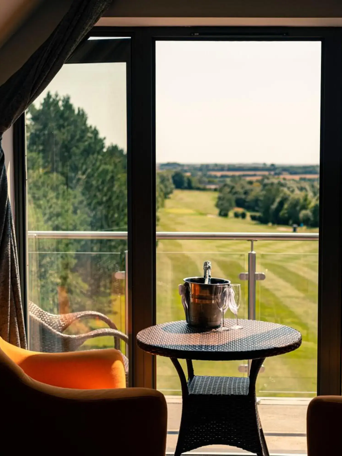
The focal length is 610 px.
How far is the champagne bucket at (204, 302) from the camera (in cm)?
300.2
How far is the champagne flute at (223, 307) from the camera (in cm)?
300.2
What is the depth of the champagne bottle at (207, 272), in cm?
306.4
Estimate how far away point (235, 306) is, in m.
3.08
